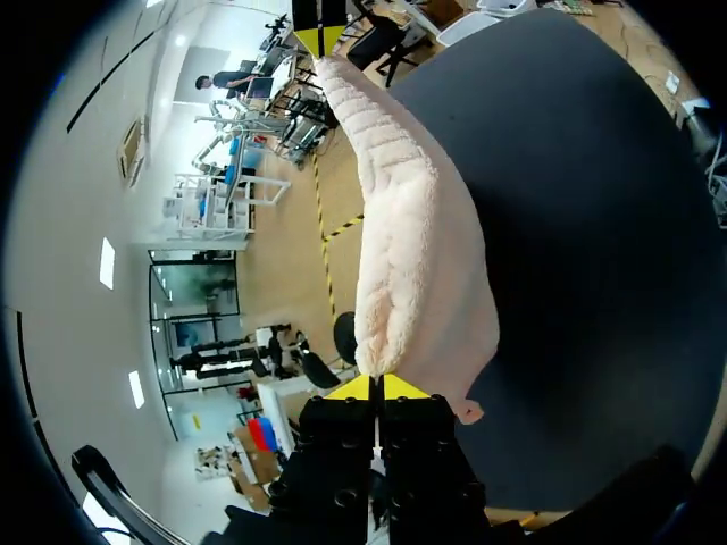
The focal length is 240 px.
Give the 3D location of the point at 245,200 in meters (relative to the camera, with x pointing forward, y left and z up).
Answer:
(2.744, 1.685, 1.069)

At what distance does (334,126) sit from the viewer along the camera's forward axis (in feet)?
6.434

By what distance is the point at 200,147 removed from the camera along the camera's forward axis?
282.4cm

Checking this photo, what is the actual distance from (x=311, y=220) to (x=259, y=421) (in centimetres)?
183.0

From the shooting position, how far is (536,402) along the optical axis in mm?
306

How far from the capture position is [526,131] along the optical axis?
309 mm

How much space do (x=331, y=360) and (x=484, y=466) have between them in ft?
6.091

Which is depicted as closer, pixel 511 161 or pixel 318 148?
pixel 511 161

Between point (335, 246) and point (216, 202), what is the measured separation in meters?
2.721

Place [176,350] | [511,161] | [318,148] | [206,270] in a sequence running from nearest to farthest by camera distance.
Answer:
[511,161], [318,148], [176,350], [206,270]

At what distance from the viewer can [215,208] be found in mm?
3156

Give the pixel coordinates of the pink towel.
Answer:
[415,273]

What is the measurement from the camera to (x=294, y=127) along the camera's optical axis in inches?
75.67

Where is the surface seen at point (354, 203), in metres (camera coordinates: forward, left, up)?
(1.783, 0.140, 0.594)

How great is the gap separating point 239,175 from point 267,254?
1236 millimetres

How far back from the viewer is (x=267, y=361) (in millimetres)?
2496

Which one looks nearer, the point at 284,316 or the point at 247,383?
the point at 284,316

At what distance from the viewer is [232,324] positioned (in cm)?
419.6
